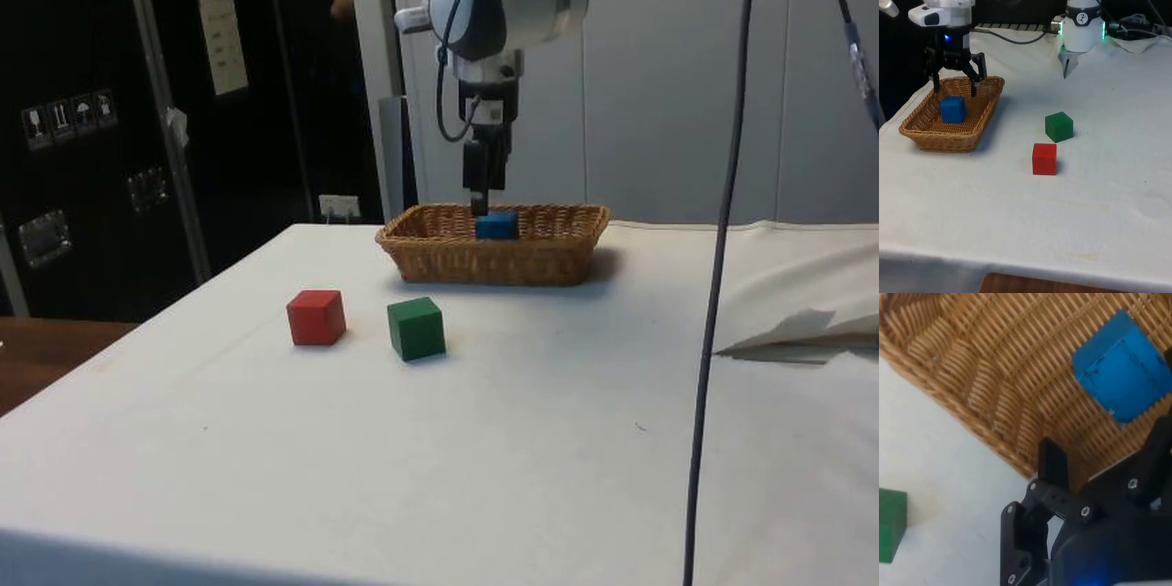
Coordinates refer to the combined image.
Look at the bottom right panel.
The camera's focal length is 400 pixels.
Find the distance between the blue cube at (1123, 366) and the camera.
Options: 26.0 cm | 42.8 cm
26.0 cm
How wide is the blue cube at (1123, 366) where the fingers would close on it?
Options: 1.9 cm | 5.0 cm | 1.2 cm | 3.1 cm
5.0 cm
